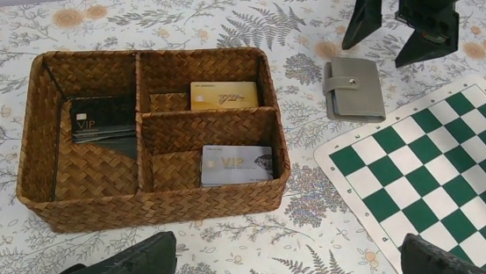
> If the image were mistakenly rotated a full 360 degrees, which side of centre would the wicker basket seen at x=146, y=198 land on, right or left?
left
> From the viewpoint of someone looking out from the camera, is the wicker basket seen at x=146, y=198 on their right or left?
left
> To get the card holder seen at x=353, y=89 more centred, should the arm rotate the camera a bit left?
no
